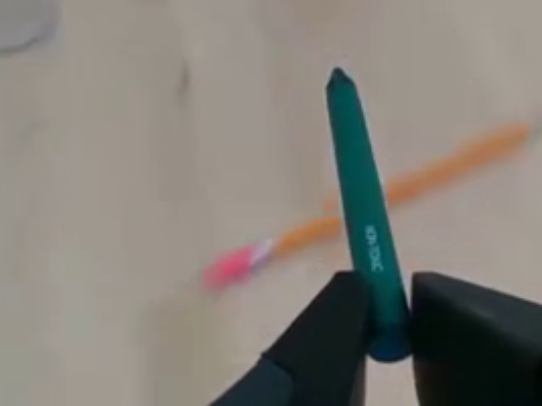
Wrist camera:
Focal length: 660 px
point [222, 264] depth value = 33.4 centimetres.
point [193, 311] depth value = 33.1 centimetres.
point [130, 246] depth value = 34.5 centimetres.
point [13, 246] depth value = 34.9 centimetres.
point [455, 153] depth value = 35.4 centimetres.
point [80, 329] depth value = 33.1 centimetres.
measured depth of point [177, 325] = 32.9 centimetres.
